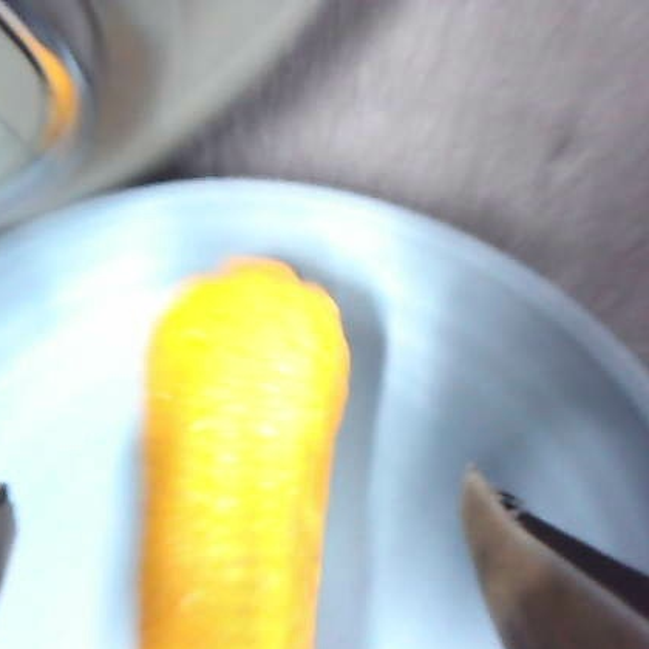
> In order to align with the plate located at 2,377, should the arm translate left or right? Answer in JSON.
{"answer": "left"}
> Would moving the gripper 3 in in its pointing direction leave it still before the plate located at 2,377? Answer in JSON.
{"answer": false}
